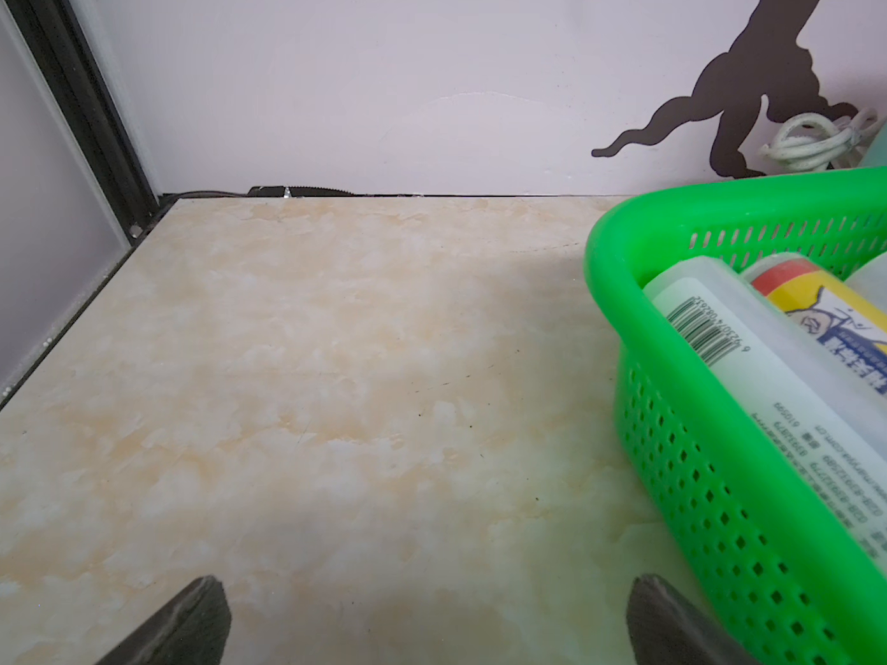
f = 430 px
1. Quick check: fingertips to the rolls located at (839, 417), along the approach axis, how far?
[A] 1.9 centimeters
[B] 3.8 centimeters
[B] 3.8 centimeters
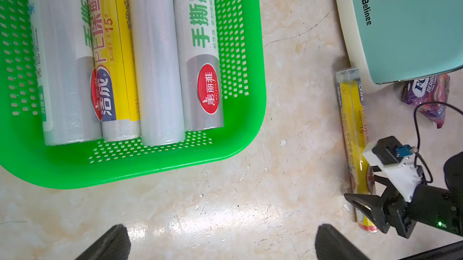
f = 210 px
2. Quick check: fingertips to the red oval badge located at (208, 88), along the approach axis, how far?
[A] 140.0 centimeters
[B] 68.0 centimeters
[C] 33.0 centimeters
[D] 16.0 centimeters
[D] 16.0 centimeters
